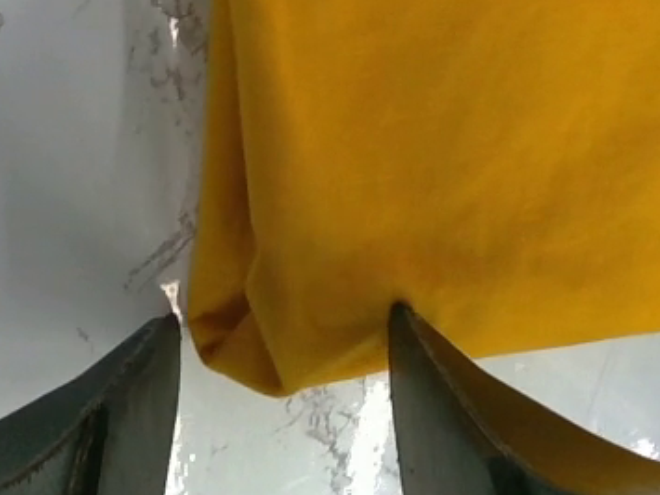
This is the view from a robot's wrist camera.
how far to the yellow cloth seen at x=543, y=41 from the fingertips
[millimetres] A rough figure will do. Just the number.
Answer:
78
